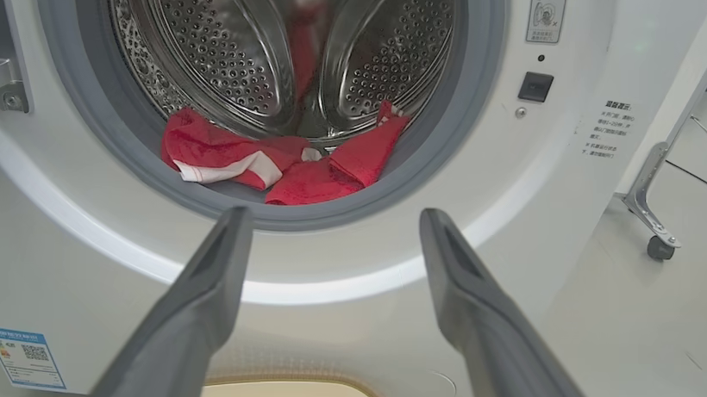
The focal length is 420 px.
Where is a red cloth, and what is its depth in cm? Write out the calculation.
Location: (210, 155)
Edges: (163, 137), (285, 170)
Size in pixels = √((285 − 163)² + (170 − 137)²) = 126 px
Real size ≈ 10.8 cm
Distance = focal length × real size / size in pixels = 420 × 10.8 / 126 = 36.0 cm
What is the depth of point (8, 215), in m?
0.353
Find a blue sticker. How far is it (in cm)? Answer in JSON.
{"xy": [22, 350], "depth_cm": 44.3}
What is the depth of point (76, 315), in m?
0.416
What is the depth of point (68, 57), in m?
0.300
